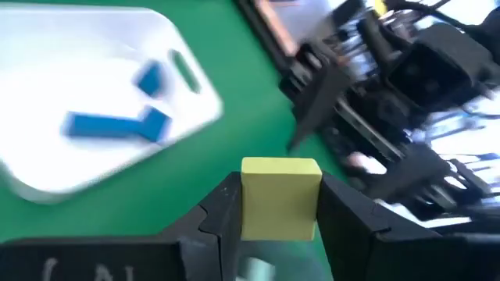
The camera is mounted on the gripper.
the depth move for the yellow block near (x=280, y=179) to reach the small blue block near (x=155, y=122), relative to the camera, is farther
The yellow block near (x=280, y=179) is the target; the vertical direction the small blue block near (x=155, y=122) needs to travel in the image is down.
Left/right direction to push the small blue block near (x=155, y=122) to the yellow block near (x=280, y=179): right.
